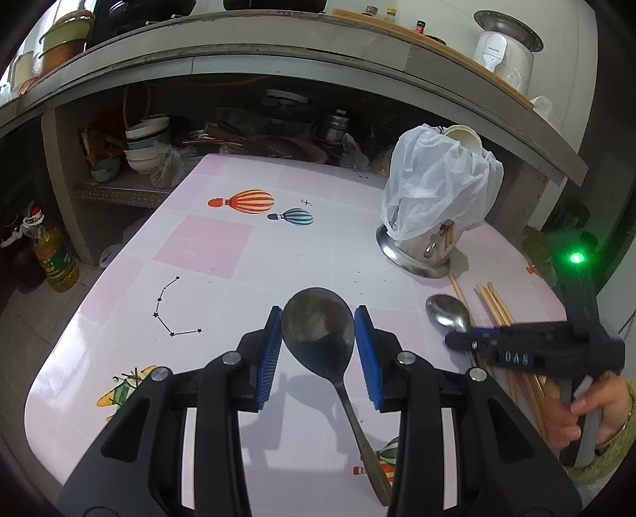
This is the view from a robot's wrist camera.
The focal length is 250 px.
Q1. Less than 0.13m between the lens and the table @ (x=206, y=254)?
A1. nope

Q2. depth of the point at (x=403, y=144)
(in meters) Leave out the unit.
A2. 0.243

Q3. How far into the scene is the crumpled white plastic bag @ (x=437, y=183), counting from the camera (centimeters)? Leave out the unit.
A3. 22.3

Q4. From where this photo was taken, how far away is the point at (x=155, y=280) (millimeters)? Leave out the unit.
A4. 205

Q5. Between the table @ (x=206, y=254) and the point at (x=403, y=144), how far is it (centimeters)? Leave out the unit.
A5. 25.0

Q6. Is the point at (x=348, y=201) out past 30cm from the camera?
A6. yep

